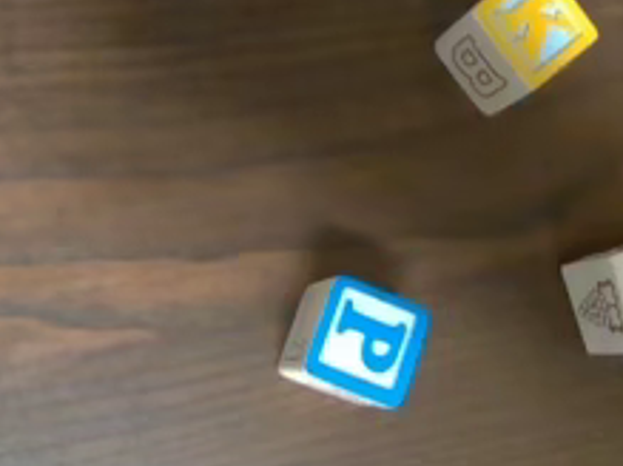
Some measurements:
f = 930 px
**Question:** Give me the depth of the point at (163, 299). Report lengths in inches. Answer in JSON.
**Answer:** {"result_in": 10.7}

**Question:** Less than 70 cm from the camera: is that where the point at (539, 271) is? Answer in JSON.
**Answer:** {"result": true}

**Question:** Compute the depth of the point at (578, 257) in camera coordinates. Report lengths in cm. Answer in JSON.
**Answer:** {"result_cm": 31.1}

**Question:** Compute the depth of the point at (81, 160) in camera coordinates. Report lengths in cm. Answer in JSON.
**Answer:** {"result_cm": 27.1}

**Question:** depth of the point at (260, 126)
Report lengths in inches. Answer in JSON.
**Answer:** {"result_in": 11.3}

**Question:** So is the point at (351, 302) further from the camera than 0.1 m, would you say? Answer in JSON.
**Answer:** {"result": true}

